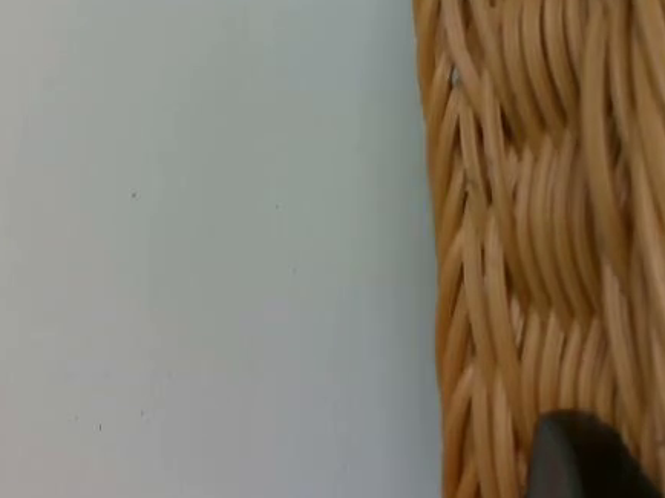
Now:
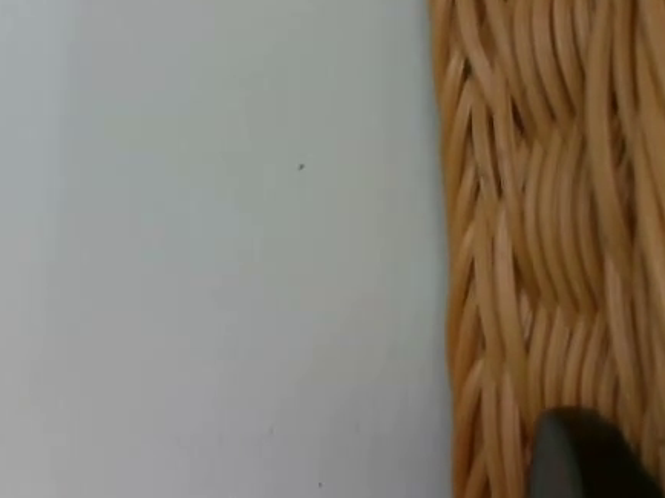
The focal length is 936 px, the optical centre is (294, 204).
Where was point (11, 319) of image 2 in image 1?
out of view
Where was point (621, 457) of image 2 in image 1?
on the gripper
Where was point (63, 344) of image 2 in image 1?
out of view
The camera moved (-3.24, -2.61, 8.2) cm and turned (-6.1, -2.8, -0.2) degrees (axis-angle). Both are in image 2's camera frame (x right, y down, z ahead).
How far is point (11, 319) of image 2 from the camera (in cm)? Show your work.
In image 1: out of view, so can't triangulate
Estimated depth: about 15.4 cm
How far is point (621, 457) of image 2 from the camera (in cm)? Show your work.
In image 1: it moves with the camera, so can't triangulate
Estimated depth: about 10.0 cm
